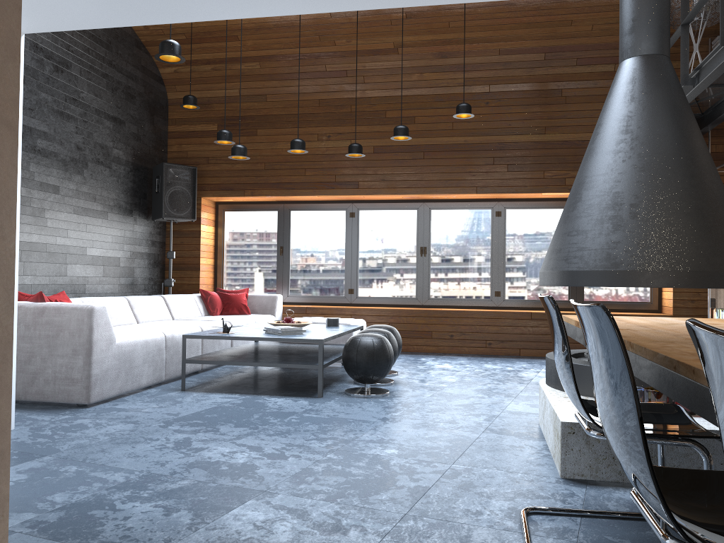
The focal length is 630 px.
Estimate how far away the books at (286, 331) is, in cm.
509.8
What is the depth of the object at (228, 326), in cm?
506.4
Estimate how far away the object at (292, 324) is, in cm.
558.6
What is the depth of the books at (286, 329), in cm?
505.5
